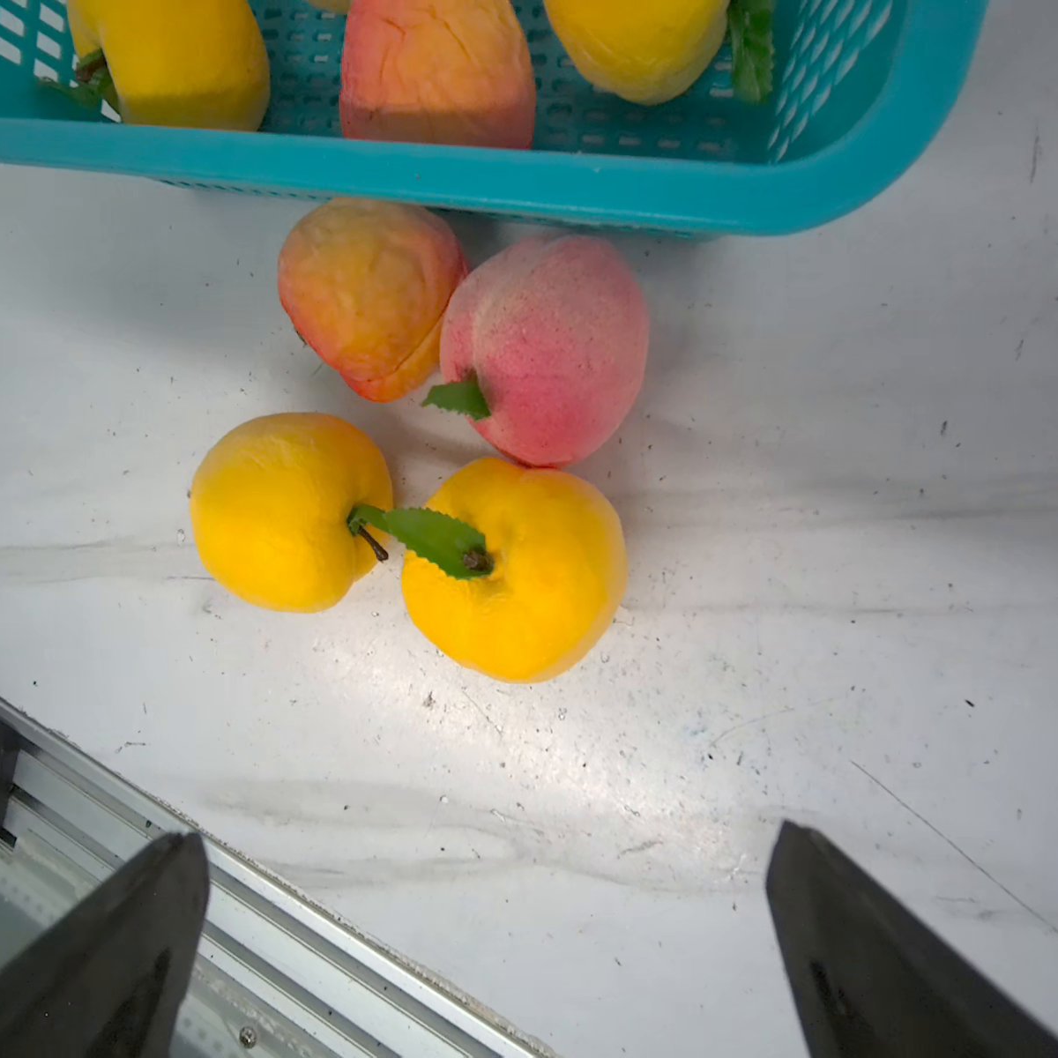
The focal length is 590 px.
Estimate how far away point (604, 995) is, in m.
0.25
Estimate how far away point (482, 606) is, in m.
0.19
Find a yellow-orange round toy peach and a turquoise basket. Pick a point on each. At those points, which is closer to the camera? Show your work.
Yellow-orange round toy peach: at (438, 78), depth ≈ 19.7 cm
Turquoise basket: at (714, 141), depth ≈ 22.9 cm
Compare the depths: 19.7 < 22.9
Closer to the camera: yellow-orange round toy peach
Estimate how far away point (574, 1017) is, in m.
0.25
